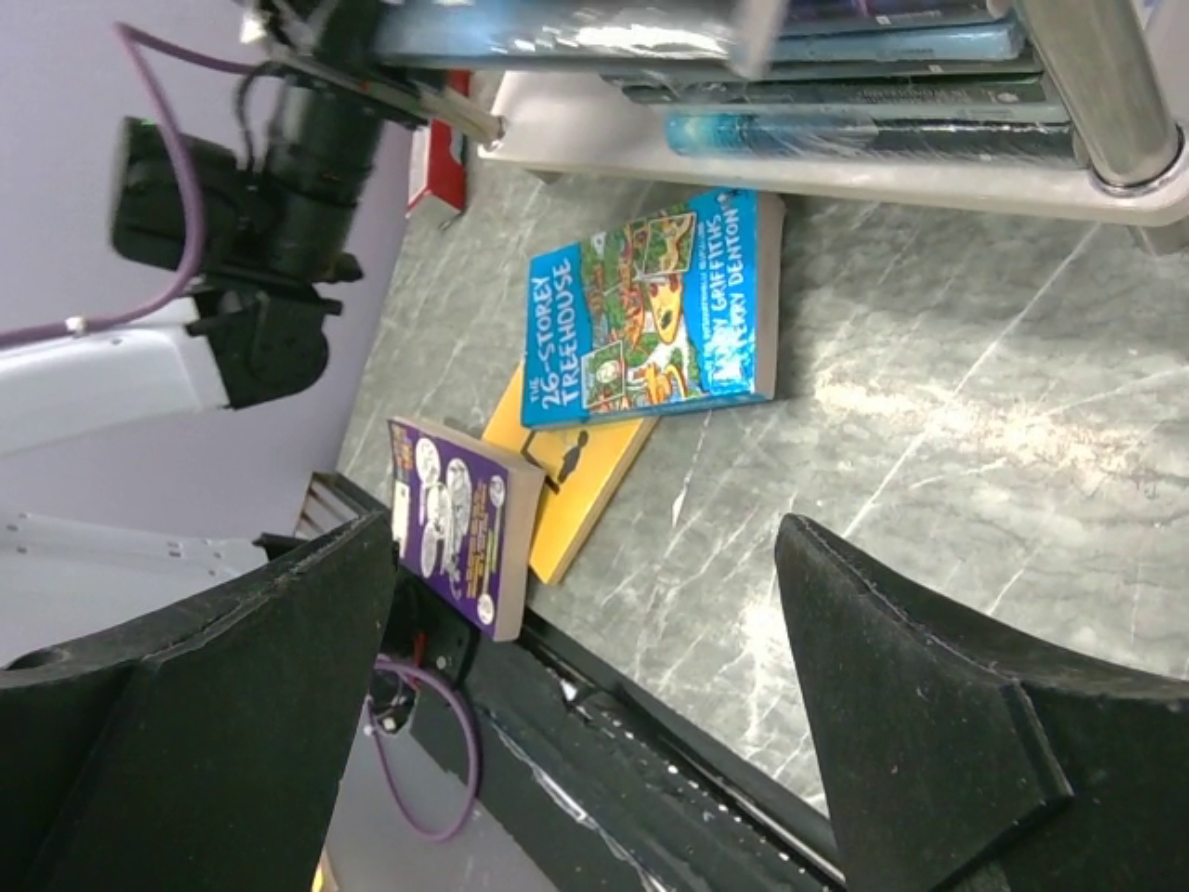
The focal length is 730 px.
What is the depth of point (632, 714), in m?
0.467
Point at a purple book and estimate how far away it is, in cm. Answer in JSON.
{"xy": [465, 493], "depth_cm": 57.0}
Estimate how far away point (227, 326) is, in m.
0.408
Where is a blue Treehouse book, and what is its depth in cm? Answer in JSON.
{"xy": [654, 314], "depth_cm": 46.2}
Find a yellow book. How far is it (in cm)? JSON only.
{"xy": [584, 463], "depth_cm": 51.6}
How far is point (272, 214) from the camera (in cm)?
40.0
